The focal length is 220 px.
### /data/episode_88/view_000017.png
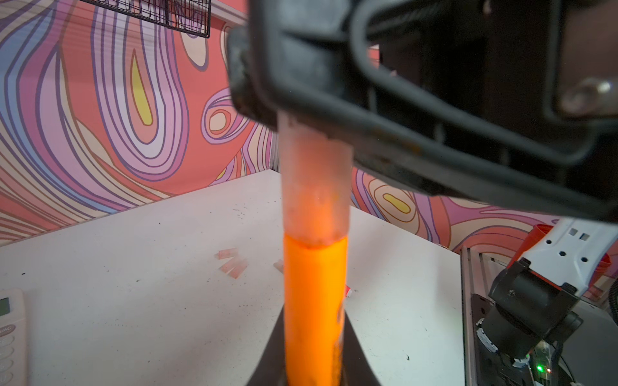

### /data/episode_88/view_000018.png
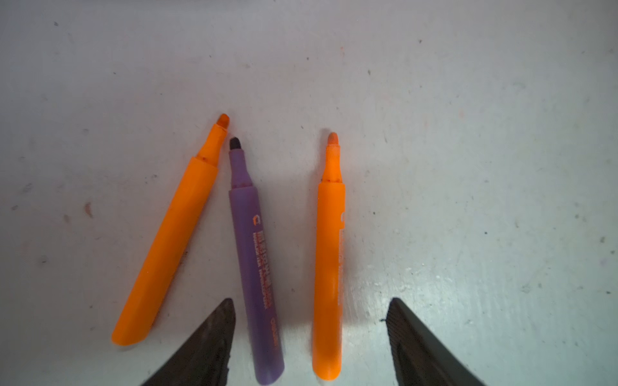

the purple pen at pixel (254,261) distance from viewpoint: 11 cm
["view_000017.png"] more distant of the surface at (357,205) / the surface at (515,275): the surface at (357,205)
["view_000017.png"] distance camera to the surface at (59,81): 39 cm
